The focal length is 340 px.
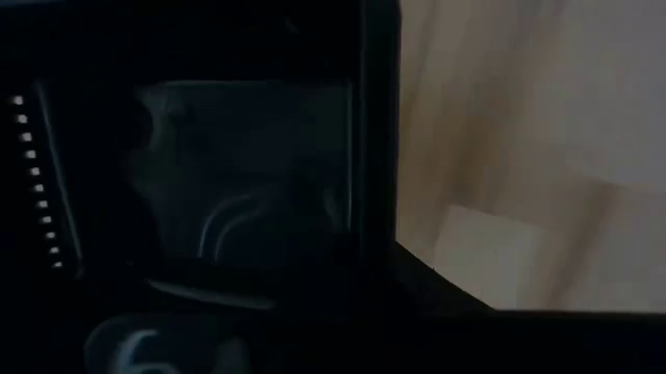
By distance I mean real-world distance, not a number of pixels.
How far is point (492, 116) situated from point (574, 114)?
38 mm

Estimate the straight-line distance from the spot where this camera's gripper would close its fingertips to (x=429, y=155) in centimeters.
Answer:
10.4

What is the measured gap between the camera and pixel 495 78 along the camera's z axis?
176 mm

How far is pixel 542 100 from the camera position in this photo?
6.74 inches

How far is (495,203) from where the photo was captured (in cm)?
18.9

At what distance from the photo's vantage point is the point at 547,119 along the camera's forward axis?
0.17 m

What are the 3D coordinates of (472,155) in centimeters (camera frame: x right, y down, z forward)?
(7.7, -2.0, 18.7)

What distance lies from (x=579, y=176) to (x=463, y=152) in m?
0.06

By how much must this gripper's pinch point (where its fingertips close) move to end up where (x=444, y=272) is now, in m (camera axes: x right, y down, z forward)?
(0.057, 0.032, 0.097)

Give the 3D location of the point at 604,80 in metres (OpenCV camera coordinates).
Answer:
(0.131, -0.053, 0.162)

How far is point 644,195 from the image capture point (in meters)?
0.17

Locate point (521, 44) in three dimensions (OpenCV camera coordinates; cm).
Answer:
(9.5, -7.4, 16.9)

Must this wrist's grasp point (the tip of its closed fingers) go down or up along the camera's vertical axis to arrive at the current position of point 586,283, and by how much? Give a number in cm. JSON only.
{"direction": "down", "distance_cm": 3.2}

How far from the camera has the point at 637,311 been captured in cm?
17.7

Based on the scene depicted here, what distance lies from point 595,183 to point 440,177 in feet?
0.25

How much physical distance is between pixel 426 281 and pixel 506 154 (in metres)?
0.14

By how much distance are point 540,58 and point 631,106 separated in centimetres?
4.8

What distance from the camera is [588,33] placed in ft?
0.52

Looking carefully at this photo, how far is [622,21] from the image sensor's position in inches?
6.10

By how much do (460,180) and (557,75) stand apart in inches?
2.76

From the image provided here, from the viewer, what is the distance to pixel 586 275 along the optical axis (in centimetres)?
18.2
